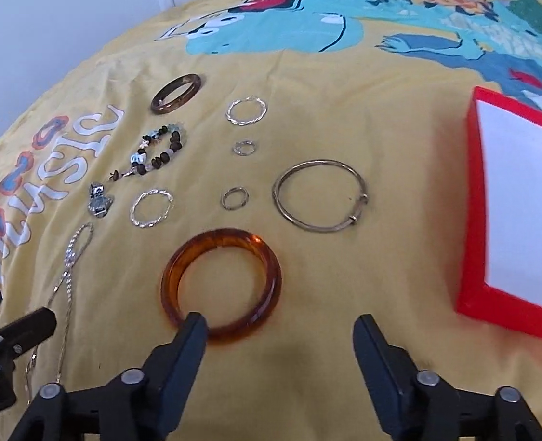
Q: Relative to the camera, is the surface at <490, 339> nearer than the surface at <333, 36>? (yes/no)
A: Yes
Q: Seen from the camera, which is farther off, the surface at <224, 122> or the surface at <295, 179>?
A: The surface at <224, 122>
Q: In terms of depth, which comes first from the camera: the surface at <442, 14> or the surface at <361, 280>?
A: The surface at <361, 280>
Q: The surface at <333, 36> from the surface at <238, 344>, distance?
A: Approx. 44 cm
